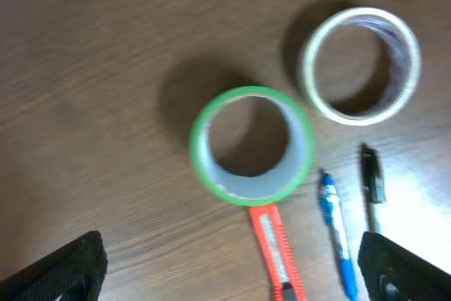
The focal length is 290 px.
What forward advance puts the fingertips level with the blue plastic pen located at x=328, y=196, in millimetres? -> 148 mm
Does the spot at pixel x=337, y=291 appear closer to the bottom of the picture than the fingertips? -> yes
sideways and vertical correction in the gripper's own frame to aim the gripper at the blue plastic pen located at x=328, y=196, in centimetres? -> right: 8.6 cm, down: 8.5 cm
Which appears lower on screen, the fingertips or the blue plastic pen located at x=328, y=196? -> the fingertips
